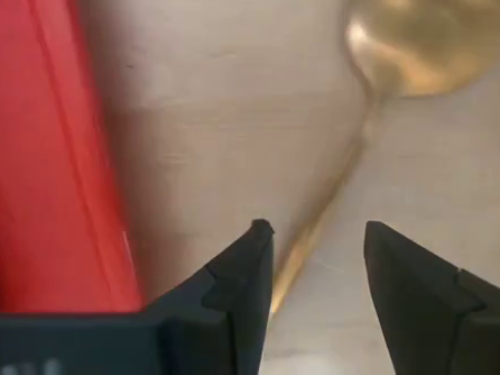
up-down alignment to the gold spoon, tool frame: Up by 6.0 cm.
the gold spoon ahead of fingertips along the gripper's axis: 4.3 cm.
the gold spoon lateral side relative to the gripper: Right.
